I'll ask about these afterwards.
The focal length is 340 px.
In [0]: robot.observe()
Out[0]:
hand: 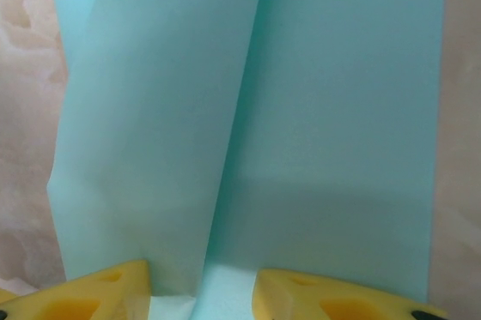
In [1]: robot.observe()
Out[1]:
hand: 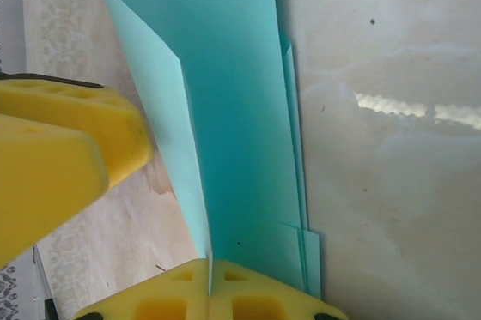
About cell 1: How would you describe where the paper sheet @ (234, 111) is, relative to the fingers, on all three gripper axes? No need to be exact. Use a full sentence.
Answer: Measured from the fingertips in the gripper frame, the paper sheet @ (234, 111) lies 0.01 metres to the right, 0.04 metres up and 0.02 metres forward.
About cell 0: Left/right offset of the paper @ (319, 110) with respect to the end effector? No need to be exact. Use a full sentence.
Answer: The side offset from the fingertips to the paper @ (319, 110) works out to 0.02 metres to the right.
